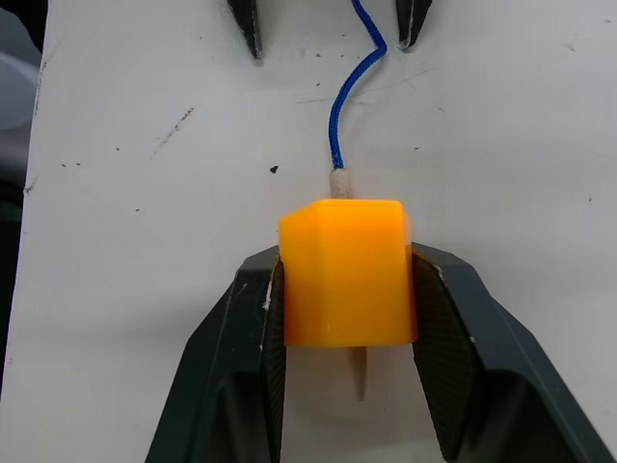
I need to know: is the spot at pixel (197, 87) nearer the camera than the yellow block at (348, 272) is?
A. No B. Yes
A. No
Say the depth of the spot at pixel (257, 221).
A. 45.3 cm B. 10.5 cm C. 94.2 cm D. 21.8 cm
B. 10.5 cm
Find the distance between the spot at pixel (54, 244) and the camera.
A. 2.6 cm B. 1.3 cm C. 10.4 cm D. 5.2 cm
C. 10.4 cm
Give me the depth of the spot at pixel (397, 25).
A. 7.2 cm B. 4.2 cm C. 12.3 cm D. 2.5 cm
C. 12.3 cm
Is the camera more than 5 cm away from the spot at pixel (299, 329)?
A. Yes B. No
A. Yes
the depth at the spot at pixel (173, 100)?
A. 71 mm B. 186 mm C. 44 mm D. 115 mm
D. 115 mm
